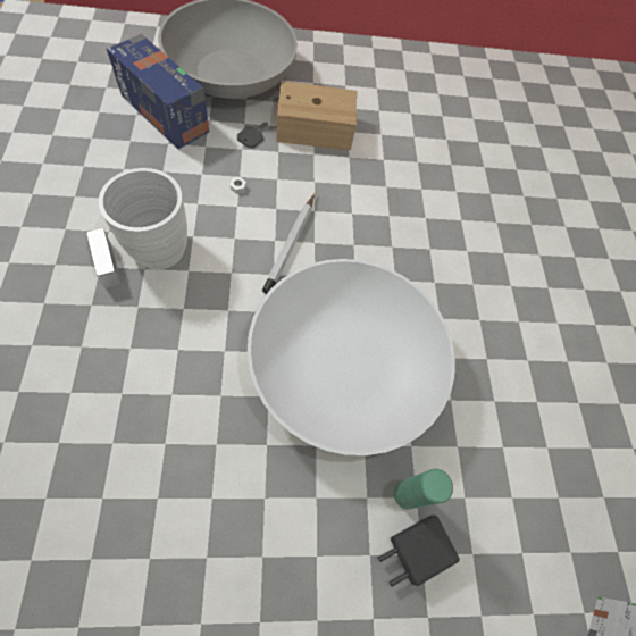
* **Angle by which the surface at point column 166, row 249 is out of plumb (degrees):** 5
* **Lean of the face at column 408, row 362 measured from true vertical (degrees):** 59
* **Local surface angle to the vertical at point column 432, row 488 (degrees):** 89
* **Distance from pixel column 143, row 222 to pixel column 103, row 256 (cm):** 6
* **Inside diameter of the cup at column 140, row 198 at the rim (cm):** 6
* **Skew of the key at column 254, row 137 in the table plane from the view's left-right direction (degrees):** 54
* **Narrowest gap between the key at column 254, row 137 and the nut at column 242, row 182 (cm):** 6
